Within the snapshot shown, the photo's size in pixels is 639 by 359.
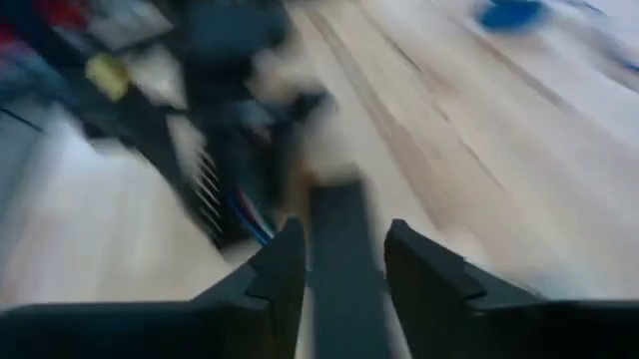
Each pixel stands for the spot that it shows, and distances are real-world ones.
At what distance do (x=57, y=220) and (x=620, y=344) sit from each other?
1.324ft

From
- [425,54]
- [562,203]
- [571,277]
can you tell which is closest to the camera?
[571,277]

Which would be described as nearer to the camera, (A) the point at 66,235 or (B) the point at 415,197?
(B) the point at 415,197

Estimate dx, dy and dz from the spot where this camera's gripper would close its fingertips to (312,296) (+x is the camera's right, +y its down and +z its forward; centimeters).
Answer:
(-1.5, 5.3, 9.0)

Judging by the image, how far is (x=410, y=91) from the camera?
0.334 metres

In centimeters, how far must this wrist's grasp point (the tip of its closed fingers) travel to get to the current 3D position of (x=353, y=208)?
13.5

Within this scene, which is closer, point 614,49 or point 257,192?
point 257,192

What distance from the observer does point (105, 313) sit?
0.112 feet

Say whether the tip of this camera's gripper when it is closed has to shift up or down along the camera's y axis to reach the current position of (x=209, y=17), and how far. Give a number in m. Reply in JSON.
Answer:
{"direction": "up", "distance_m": 0.123}

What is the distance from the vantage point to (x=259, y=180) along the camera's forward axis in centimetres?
25.5

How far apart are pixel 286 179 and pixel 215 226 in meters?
0.071

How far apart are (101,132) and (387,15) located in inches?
15.53

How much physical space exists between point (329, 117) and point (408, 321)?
272mm

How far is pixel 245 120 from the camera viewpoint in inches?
9.72

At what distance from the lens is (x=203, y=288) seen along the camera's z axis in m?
0.237

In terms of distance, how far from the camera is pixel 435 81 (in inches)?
13.18

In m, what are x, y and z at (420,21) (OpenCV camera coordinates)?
(0.133, -0.210, 0.423)

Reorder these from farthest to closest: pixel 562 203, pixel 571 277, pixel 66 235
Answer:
pixel 66 235, pixel 562 203, pixel 571 277

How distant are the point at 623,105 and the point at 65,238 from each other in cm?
49.8

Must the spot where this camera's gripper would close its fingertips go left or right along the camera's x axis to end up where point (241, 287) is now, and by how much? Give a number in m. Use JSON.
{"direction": "left", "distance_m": 0.025}

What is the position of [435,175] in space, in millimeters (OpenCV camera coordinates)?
(94, -5, 261)

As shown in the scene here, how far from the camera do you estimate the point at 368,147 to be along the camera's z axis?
0.298m

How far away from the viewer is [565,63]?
1.019 ft

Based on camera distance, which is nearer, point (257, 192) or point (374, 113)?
point (257, 192)

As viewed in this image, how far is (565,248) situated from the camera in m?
0.199

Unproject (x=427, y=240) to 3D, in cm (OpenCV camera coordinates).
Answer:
(2.9, 1.6, 8.7)

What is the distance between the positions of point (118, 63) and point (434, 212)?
0.247 metres
